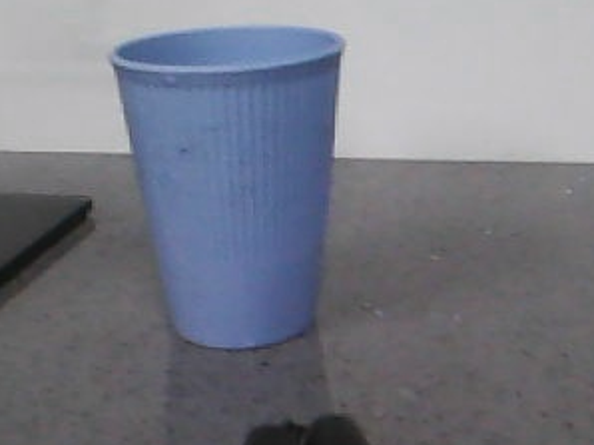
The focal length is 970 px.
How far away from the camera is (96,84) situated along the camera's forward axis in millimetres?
593

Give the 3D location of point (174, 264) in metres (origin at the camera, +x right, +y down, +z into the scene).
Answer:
(-0.043, 0.015, 0.343)

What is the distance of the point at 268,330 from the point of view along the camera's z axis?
13.70 inches

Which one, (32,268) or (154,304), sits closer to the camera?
(154,304)

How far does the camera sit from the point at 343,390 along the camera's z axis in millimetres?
323

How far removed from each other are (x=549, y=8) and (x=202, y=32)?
22.8 centimetres

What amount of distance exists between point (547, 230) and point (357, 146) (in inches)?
5.99

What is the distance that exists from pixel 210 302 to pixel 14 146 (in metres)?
0.327

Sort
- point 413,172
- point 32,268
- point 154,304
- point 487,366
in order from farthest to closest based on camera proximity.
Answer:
point 413,172
point 32,268
point 154,304
point 487,366

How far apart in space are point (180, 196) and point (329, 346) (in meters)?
0.079

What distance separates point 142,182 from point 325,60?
79 mm

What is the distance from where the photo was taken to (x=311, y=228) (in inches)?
13.51

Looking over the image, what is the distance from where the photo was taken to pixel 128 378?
0.337 metres

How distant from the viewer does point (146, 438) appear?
0.991 feet

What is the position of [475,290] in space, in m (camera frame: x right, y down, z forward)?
(0.073, 0.028, 0.396)

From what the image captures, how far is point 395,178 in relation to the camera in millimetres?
535

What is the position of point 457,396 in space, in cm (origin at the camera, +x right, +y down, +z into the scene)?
(5.2, 5.6, 31.7)

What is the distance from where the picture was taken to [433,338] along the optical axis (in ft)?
1.170

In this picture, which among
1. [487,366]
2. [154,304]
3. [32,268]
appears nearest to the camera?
[487,366]

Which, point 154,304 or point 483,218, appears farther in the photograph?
point 483,218

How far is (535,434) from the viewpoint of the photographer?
295 millimetres

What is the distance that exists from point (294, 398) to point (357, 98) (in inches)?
10.91
